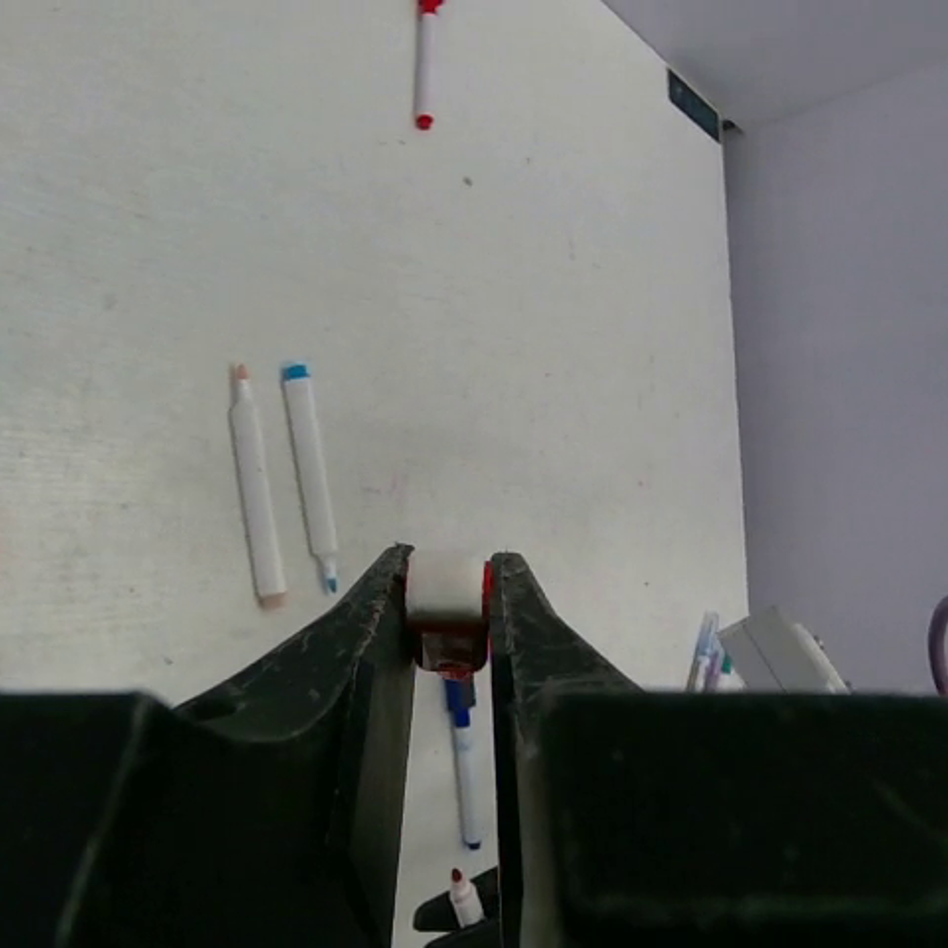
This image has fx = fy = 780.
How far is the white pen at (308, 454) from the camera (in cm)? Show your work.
Real span ≈ 11.4 cm
Edge pixels: (293, 363), (331, 593)
Span in pixels = √((331 − 293)² + (593 − 363)²) = 233 px
Depth = focal length × real span ÷ span in pixels = 780 × 11.4 ÷ 233 = 38.2 cm
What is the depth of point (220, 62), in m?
0.365
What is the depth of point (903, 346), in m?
0.728
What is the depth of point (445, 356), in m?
0.464
